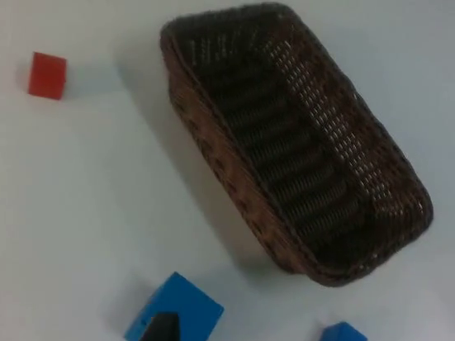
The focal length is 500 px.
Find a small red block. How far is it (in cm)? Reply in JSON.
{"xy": [48, 68], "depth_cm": 44.6}
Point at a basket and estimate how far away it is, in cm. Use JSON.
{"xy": [321, 185], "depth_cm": 53.5}
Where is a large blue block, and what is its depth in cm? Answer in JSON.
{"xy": [178, 296], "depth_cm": 37.6}
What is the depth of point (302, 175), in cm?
53.2
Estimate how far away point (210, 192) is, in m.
0.49
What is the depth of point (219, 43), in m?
0.52
